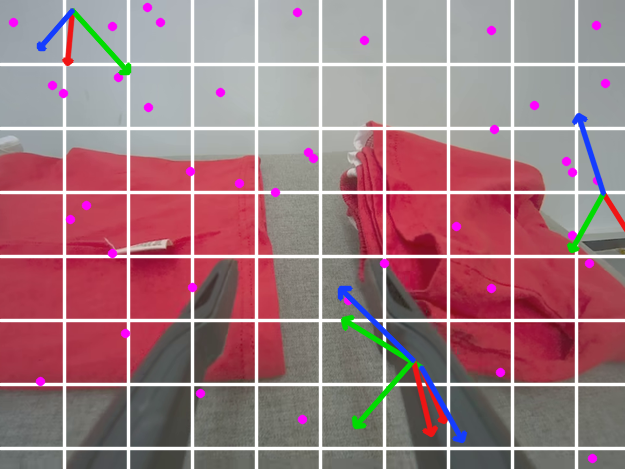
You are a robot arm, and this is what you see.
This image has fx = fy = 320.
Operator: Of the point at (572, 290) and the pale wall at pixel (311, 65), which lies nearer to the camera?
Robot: Between the pale wall at pixel (311, 65) and the point at (572, 290), the nearer to the camera turns out to be the point at (572, 290).
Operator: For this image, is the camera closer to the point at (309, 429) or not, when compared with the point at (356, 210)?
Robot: Yes.
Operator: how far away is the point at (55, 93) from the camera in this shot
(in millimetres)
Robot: The scene depth at the point at (55, 93) is 422 mm.
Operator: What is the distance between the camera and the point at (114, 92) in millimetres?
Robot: The scene depth at the point at (114, 92) is 433 mm.
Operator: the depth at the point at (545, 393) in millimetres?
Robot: Relative to the camera, the point at (545, 393) sits at a depth of 142 mm.
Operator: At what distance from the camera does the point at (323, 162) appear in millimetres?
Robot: The range from the camera to the point at (323, 162) is 343 mm.
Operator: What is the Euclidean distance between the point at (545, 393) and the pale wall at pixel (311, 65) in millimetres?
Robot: Measured point to point, the point at (545, 393) and the pale wall at pixel (311, 65) are 448 mm apart.
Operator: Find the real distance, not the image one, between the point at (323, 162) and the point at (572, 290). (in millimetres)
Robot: Between the point at (323, 162) and the point at (572, 290), the distance is 244 mm.
